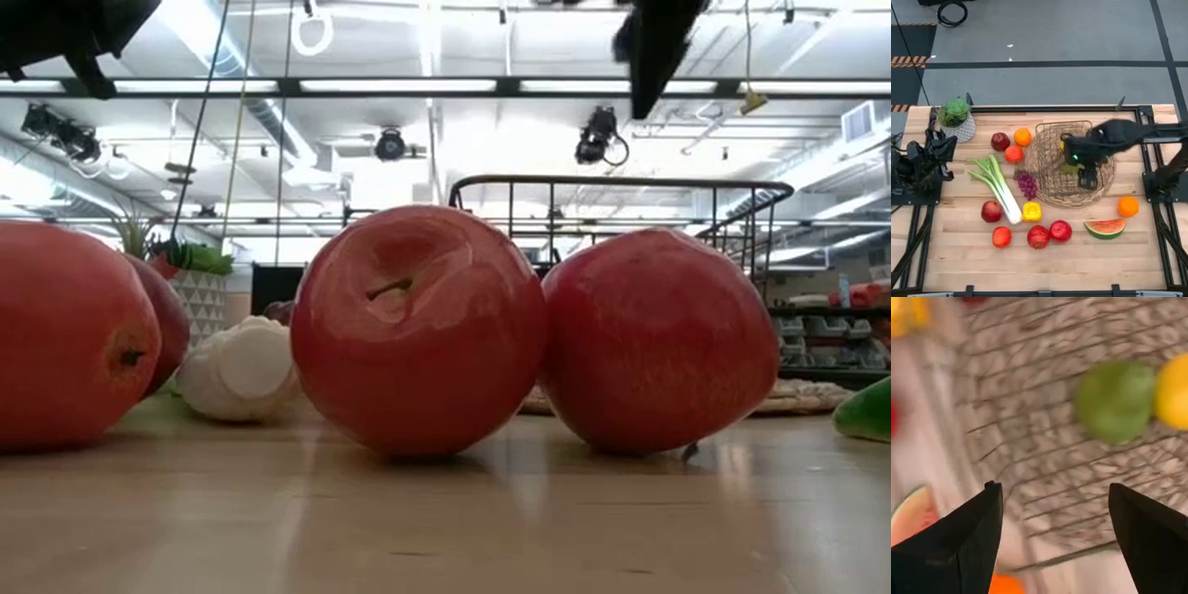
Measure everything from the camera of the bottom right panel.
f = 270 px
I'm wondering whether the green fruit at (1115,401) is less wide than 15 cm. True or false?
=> true
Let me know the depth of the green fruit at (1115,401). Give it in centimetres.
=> Close to 22.8 cm.
